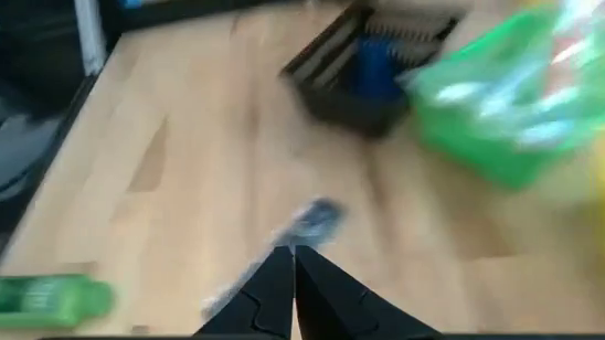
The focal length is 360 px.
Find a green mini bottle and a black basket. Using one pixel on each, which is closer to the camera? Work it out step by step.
Green mini bottle: pixel (49, 300), depth ≈ 25.1 cm
Black basket: pixel (414, 30), depth ≈ 36.9 cm
Depths: 25.1 < 36.9
Closer to the camera: green mini bottle
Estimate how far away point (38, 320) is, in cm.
24.6
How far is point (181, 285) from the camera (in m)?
0.267
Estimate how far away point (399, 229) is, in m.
0.267
